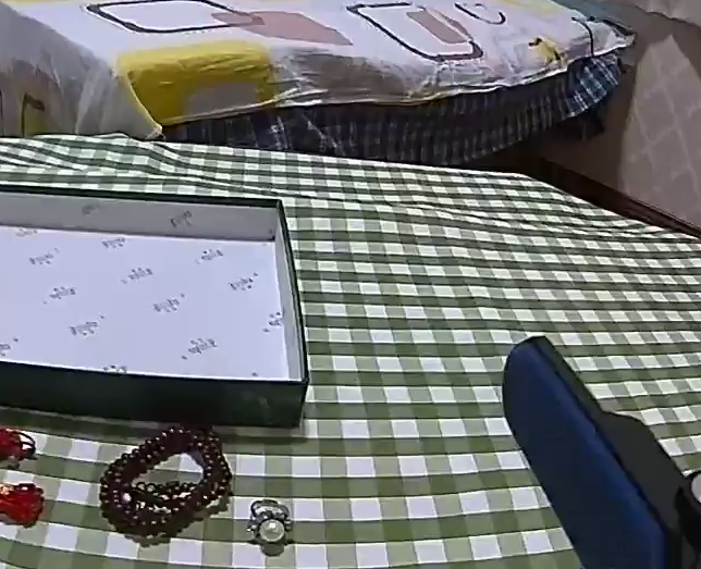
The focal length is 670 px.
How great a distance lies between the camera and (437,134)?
1.144 m

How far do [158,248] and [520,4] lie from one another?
135.0 centimetres

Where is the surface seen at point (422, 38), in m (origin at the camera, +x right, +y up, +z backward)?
(0.141, 0.438, -1.153)

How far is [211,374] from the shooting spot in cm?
38.7

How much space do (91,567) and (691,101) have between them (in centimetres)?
174.8

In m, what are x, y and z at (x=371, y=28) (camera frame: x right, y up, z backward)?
(0.045, 0.431, -1.081)

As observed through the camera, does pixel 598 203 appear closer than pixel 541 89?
No

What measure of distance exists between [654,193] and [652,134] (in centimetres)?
16.1

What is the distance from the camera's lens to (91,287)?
43.6cm

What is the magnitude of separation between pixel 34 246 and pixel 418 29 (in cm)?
91.4

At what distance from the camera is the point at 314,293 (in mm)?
476

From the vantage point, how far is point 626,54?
5.295 feet

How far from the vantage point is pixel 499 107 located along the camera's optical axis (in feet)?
4.118

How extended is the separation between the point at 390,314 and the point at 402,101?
63.7 centimetres

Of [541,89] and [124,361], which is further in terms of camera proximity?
[541,89]

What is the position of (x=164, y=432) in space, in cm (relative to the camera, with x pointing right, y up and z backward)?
(-9.2, -7.8, -32.9)

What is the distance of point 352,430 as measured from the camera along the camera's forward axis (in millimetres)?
369

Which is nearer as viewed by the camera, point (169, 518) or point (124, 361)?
point (169, 518)

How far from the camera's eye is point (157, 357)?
1.278 feet

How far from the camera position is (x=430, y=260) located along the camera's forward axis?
0.538 metres

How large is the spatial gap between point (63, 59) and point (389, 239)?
495 mm

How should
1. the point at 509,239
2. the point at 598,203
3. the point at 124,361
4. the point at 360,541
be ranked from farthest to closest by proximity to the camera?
the point at 598,203 → the point at 509,239 → the point at 124,361 → the point at 360,541

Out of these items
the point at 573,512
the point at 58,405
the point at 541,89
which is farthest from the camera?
the point at 541,89
